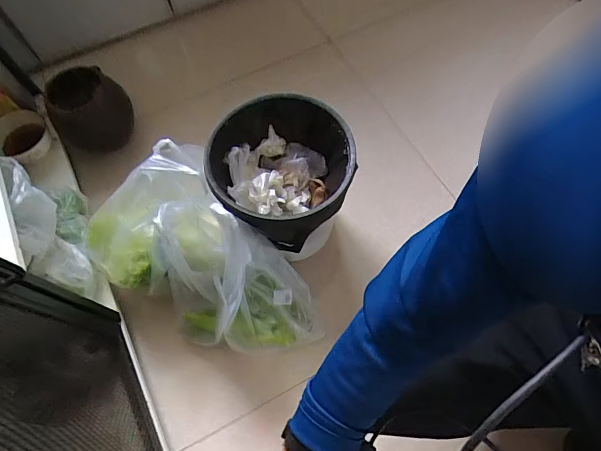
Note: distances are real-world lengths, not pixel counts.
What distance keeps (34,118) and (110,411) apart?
730 millimetres

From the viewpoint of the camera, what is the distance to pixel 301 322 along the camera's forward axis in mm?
792

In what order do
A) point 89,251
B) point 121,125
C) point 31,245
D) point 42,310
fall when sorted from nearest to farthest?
1. point 42,310
2. point 31,245
3. point 89,251
4. point 121,125

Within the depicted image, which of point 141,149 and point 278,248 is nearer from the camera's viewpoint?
point 278,248

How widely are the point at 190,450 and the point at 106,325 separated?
0.287 m

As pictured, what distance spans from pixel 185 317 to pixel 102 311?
0.508ft

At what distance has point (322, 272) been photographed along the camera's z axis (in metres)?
0.933

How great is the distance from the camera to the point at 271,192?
0.710 meters

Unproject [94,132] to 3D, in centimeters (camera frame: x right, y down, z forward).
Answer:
(-53.1, -24.0, 100.2)

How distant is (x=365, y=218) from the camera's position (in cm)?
89.6

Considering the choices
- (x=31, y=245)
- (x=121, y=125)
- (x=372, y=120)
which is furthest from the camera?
(x=121, y=125)

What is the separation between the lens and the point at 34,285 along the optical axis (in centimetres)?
53.6

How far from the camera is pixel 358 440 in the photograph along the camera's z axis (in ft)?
1.297

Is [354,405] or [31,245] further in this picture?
[31,245]

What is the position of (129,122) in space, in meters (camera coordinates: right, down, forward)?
(-0.454, -0.272, 1.029)

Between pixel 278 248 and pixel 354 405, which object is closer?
pixel 354 405

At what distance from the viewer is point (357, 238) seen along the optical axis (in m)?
0.914

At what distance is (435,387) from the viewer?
459mm

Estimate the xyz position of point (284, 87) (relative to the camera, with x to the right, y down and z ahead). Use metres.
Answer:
(-0.058, -0.517, 1.450)

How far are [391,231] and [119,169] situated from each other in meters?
0.771

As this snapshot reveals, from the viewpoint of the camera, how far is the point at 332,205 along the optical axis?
2.143 feet

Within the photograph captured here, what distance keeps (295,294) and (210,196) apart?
25.5 centimetres

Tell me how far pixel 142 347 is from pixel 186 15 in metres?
0.923
